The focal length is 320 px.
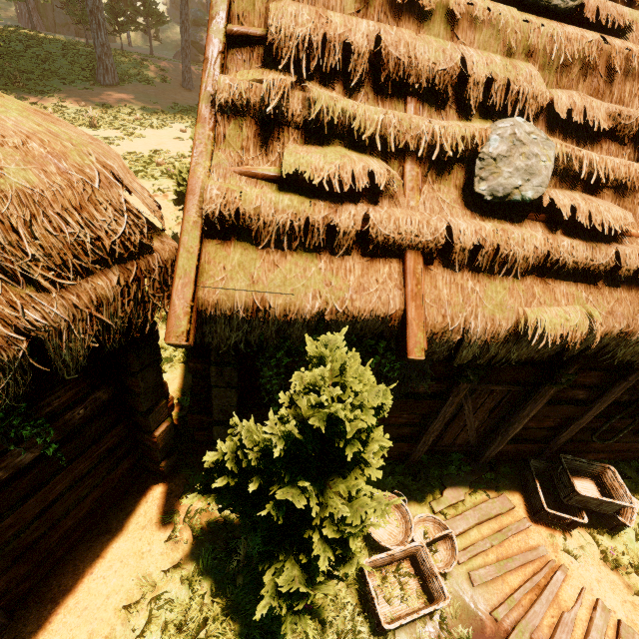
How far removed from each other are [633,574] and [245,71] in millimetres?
8686

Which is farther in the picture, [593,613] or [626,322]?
[593,613]

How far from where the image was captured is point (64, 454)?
3326 mm

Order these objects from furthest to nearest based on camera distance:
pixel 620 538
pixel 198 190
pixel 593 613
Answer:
pixel 620 538 → pixel 593 613 → pixel 198 190

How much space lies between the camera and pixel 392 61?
10.7 feet

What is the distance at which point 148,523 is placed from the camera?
434 centimetres

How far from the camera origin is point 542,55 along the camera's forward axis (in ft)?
12.2

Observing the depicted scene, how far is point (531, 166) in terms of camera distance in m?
3.29

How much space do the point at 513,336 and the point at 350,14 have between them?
3789mm

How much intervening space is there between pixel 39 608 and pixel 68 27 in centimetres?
4630

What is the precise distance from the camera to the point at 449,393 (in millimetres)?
4516

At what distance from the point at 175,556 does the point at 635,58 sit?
848cm

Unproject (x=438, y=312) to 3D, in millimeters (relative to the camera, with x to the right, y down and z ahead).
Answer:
(1186, -74, 3176)

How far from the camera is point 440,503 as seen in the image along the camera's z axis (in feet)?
17.0

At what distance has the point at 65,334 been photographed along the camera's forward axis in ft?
6.95

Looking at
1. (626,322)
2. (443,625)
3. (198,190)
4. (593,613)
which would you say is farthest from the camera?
(593,613)

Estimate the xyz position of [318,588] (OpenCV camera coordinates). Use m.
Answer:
(-0.01, 2.26, 2.68)

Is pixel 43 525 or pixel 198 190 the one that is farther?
pixel 43 525

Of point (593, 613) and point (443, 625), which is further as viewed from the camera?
point (593, 613)

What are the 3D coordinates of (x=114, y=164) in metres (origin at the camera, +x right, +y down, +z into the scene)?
(-1.59, -1.21, 2.48)

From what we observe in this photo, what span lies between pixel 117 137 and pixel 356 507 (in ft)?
63.9

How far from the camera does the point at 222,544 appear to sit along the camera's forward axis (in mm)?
4195

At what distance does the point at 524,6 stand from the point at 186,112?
23.4 metres
